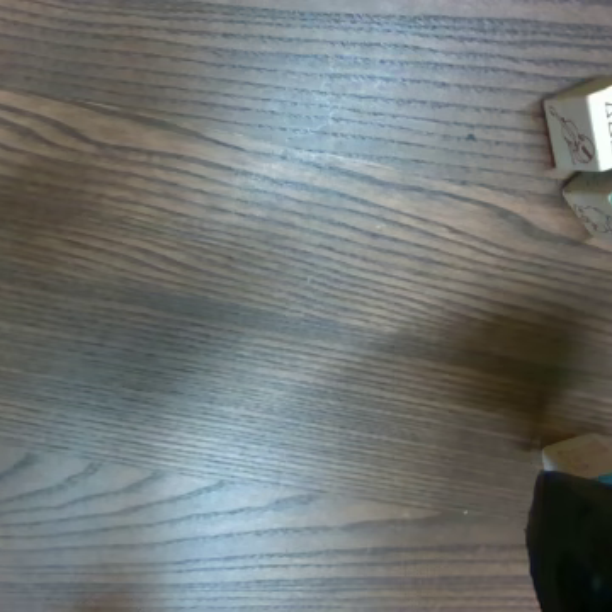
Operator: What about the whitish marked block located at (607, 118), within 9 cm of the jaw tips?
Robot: no
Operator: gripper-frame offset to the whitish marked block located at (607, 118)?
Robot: right: 14.2 cm, up: 4.5 cm, forward: 14.6 cm
